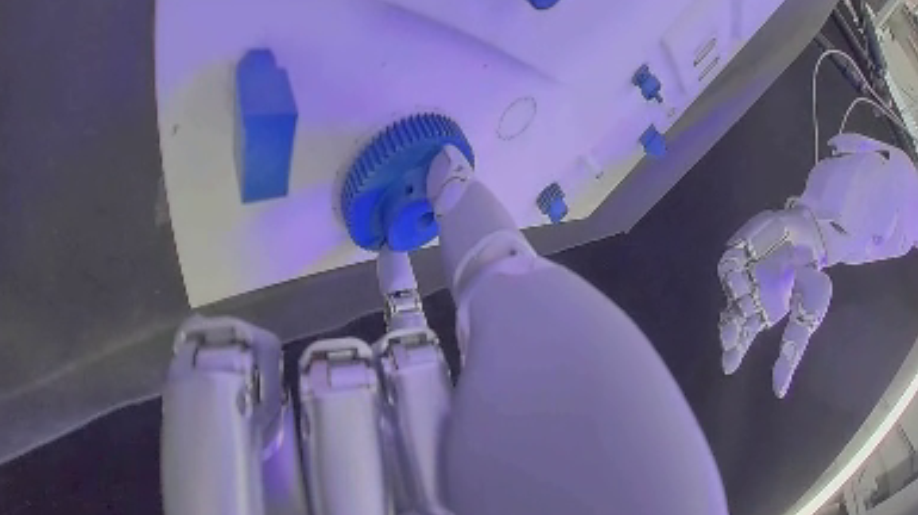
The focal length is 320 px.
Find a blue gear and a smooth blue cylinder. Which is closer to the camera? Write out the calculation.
Blue gear: at (385, 201), depth ≈ 11.8 cm
Smooth blue cylinder: at (265, 115), depth ≈ 5.2 cm
Comparison: 5.2 < 11.8
Answer: smooth blue cylinder
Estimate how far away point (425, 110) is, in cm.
11.3
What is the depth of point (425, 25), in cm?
8.2
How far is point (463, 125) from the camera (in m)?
0.132
